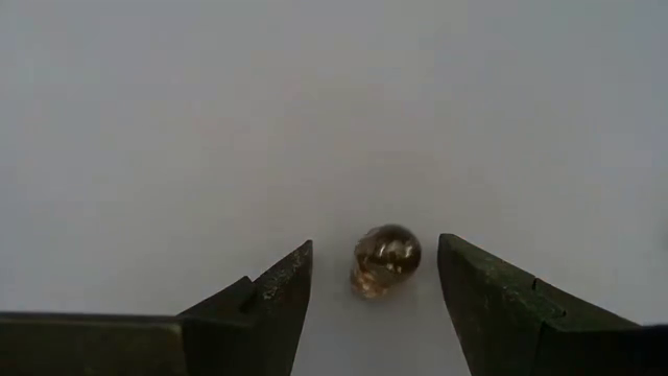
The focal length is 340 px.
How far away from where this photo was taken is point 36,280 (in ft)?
0.386

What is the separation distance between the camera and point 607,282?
0.121 metres

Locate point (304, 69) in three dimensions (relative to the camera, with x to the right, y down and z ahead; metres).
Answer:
(-0.014, -0.053, 0.146)

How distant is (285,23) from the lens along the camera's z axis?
0.154 meters

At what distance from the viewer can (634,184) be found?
133 mm

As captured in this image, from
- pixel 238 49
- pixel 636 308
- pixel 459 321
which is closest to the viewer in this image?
pixel 459 321

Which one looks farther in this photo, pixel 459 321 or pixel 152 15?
pixel 152 15

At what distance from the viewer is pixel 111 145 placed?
13.4 cm

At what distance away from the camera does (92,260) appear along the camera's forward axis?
12.0cm

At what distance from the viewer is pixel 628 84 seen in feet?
0.483

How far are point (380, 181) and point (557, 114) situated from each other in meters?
0.083

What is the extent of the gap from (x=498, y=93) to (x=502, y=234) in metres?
0.062

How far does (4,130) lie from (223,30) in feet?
0.319

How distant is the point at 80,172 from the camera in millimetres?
130

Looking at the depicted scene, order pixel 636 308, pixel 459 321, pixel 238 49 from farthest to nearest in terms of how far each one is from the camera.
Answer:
pixel 238 49 > pixel 636 308 > pixel 459 321

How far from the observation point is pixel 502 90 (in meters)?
0.145

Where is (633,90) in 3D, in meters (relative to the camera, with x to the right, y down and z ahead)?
(0.130, -0.044, 0.146)

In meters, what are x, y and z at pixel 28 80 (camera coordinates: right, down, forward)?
(-0.131, -0.047, 0.142)

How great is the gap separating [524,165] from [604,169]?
0.033 meters

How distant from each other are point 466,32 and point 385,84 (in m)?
0.048

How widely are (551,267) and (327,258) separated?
0.082 meters

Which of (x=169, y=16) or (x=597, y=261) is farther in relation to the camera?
(x=169, y=16)

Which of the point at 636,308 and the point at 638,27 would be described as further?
the point at 638,27
